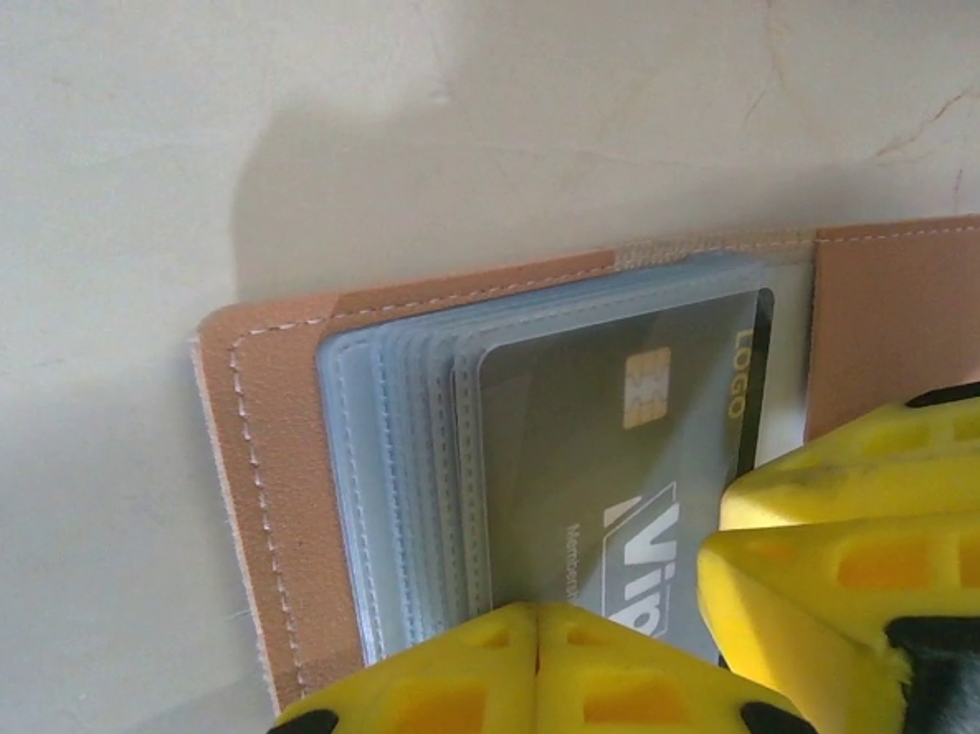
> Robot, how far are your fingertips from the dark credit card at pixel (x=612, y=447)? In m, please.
0.03
